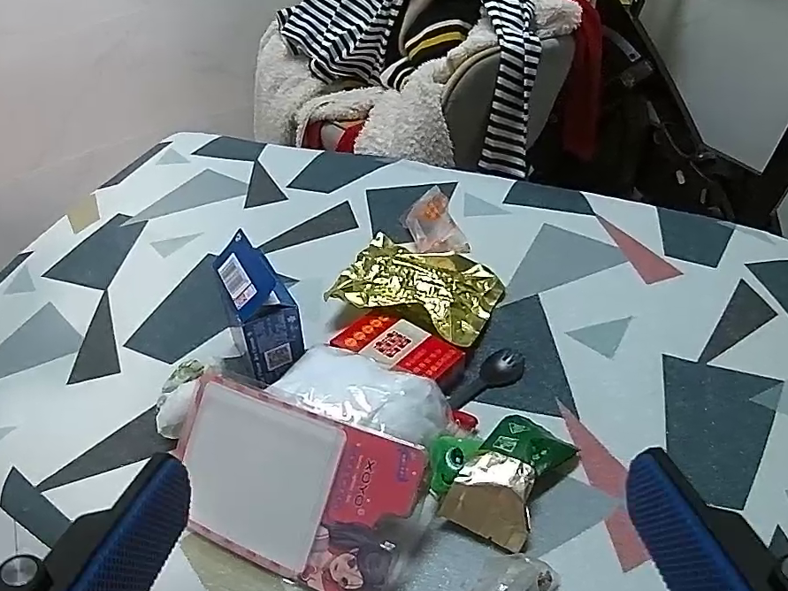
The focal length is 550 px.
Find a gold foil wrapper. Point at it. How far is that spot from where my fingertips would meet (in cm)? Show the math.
Where the fingertips would meet: pixel (414, 456), depth ≈ 12.9 cm
Gold foil wrapper: pixel (451, 295), depth ≈ 45.0 cm
Ahead = object depth − fingertip depth = 45.0 − 12.9 = 32.1 cm
Right of the fingertips ≈ 3.3 cm
Down from the fingertips ≈ -4.5 cm
Distance = √(ahead² + right² + down²) = √(32.1² + 3.3² + (-4.5)²) = 32.6 cm
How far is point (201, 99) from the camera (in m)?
1.157
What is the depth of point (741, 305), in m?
0.467
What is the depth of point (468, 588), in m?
0.284
